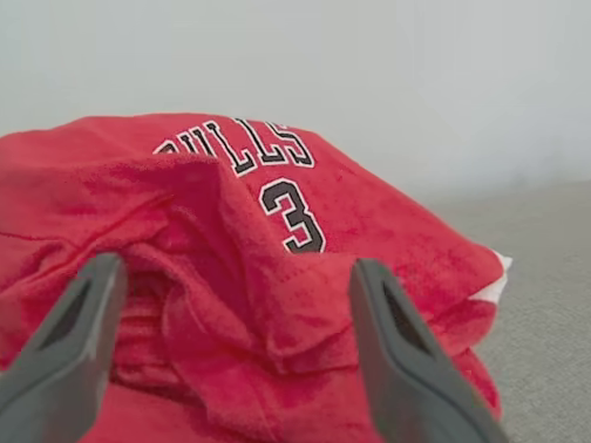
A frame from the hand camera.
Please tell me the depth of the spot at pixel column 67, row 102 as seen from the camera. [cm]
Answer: Somewhere near 41.8 cm.
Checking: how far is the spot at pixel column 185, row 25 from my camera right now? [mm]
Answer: 441 mm.
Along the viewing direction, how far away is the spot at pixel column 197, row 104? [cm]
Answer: Around 48.0 cm.
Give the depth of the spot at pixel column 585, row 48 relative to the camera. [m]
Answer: Roughly 0.735 m from the viewpoint.
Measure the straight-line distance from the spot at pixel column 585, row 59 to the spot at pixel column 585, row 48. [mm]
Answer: Around 15 mm.
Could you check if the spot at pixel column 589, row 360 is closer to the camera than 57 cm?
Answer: Yep.
